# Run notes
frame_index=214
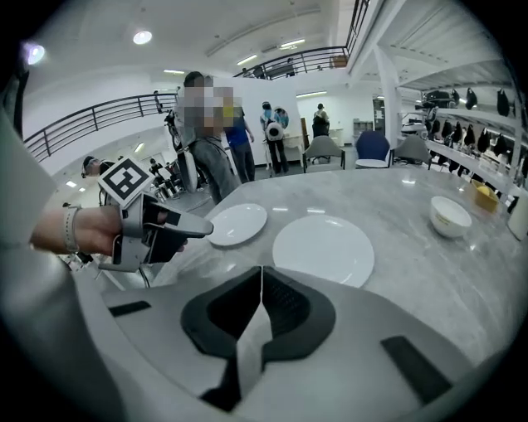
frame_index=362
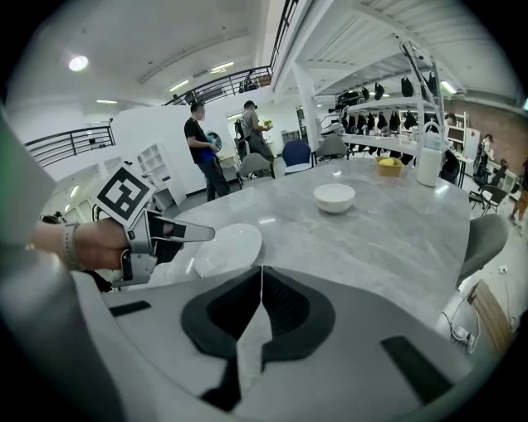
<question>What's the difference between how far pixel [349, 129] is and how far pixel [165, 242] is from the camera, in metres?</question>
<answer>1.65</answer>
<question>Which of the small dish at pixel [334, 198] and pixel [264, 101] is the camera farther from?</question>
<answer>pixel [264, 101]</answer>
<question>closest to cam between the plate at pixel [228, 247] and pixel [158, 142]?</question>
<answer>plate at pixel [228, 247]</answer>
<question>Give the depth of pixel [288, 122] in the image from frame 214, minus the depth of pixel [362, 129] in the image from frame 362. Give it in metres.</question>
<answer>1.23</answer>
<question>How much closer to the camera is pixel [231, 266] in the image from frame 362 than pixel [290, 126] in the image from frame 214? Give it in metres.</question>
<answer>2.60</answer>
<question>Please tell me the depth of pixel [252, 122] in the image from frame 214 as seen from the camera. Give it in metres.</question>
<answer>3.03</answer>
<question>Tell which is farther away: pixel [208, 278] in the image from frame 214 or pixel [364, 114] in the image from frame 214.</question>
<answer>pixel [364, 114] in the image from frame 214</answer>
